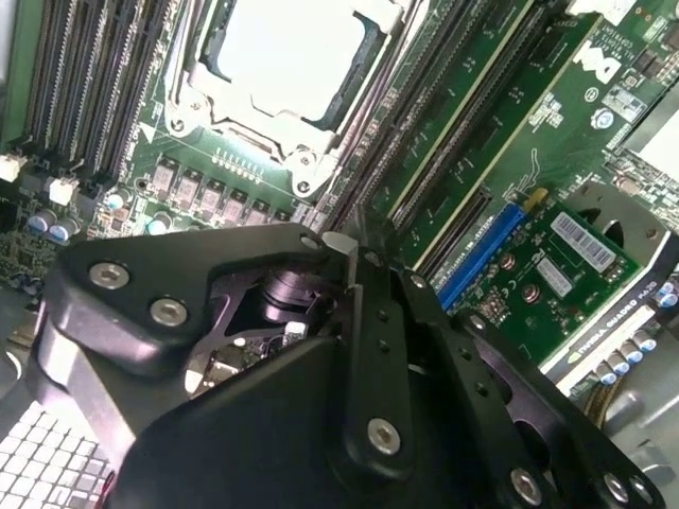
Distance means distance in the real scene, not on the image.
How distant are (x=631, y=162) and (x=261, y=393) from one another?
18.4 centimetres

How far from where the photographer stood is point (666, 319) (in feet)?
0.68

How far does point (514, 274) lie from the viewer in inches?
6.59

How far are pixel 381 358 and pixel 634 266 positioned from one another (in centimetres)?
8.9

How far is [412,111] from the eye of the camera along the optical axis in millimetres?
164

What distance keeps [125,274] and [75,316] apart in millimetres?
11

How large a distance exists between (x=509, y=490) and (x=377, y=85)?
0.14 metres

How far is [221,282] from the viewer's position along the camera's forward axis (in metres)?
0.09

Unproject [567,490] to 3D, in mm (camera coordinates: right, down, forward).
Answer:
(46, 48, 84)

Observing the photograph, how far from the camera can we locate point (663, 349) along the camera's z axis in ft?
0.72

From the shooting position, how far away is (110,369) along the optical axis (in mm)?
67

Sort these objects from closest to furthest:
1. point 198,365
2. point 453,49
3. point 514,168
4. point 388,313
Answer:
1. point 388,313
2. point 453,49
3. point 514,168
4. point 198,365

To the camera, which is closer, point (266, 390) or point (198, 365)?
point (266, 390)

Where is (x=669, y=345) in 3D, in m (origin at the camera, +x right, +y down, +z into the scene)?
(0.174, 0.049, 0.217)

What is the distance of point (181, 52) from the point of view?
152mm

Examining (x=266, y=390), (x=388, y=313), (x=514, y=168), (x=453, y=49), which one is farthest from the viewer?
(x=514, y=168)

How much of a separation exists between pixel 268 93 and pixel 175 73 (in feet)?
0.12

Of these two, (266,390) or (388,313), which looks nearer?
(266,390)

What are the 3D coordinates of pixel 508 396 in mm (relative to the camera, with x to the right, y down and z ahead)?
(43, 37, 106)

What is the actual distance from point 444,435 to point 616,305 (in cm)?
8.4

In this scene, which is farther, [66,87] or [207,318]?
[66,87]

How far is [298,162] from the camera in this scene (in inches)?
6.69

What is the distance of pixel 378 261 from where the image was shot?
0.423 ft
